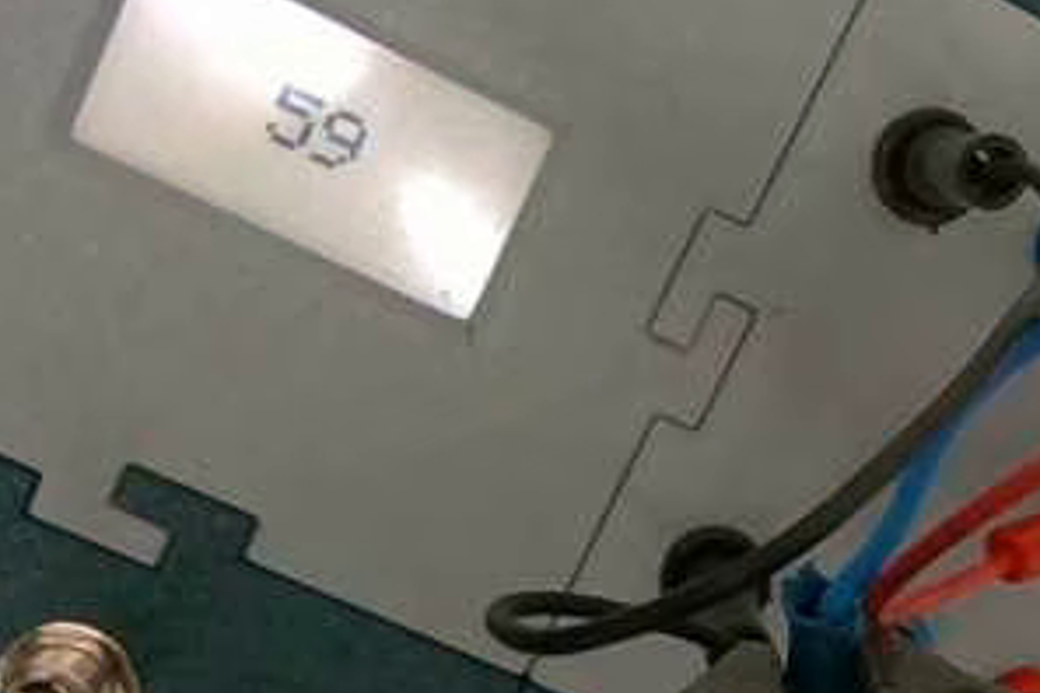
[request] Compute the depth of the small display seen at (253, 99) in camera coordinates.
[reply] about 6.7 in
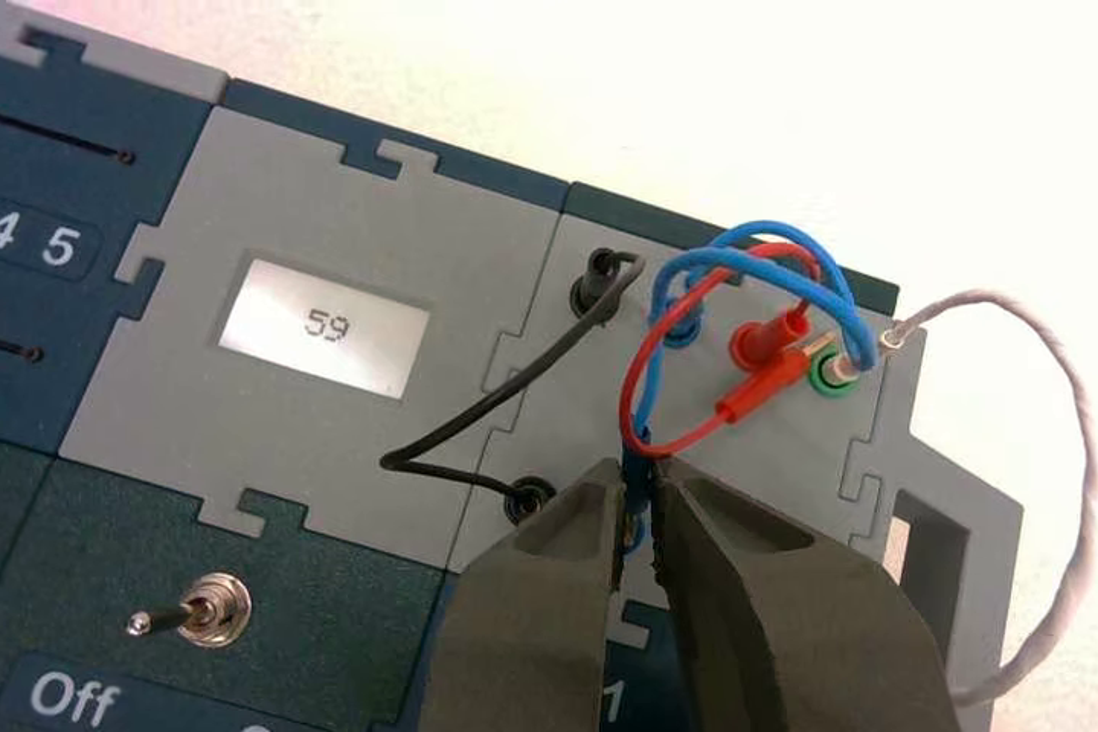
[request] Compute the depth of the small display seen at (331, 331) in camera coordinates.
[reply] about 6.8 in
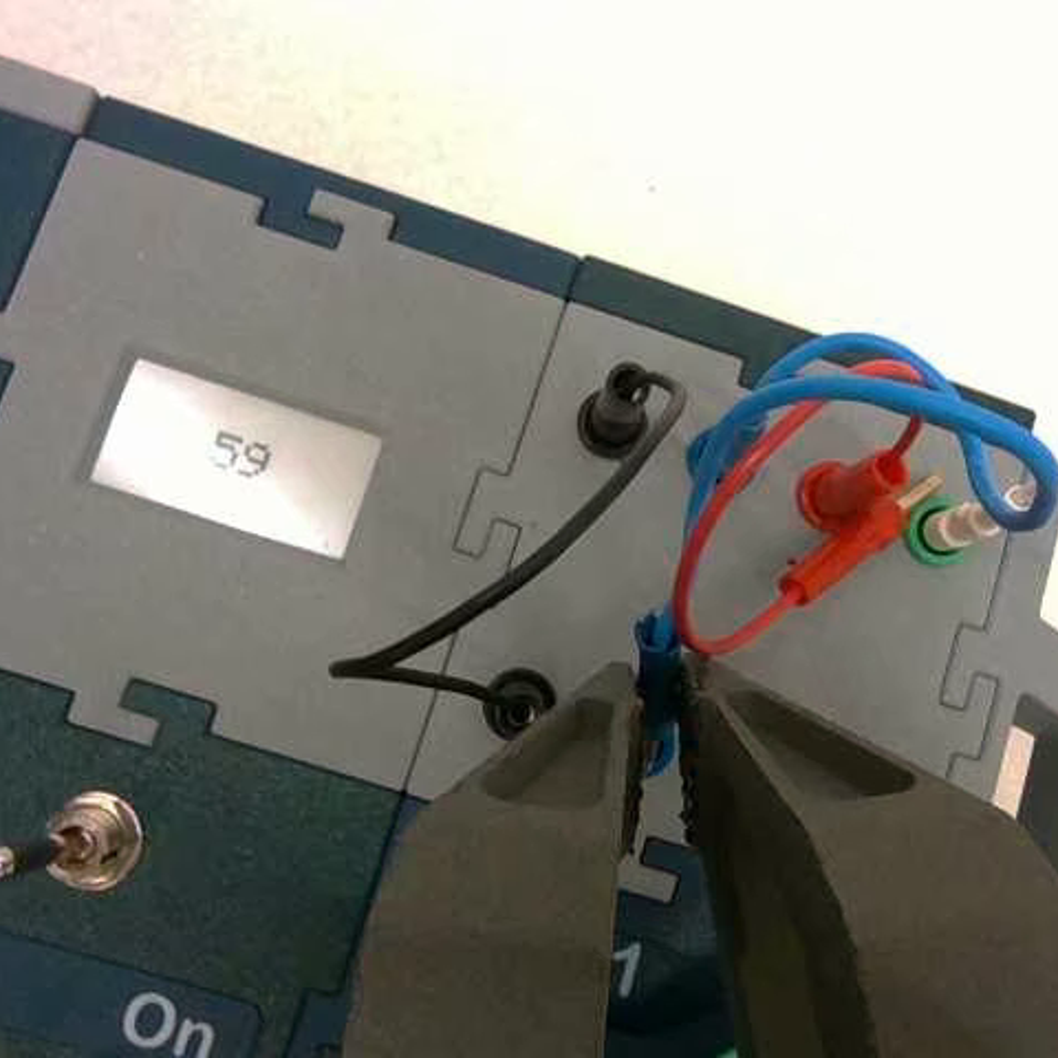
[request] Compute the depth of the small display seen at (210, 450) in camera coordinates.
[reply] about 7.1 in
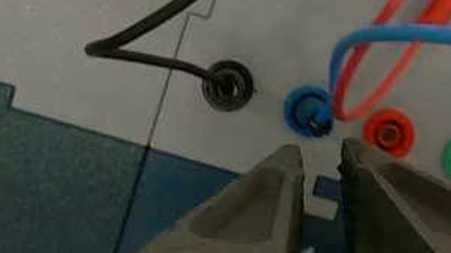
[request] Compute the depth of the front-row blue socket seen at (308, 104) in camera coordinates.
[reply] about 6.7 in
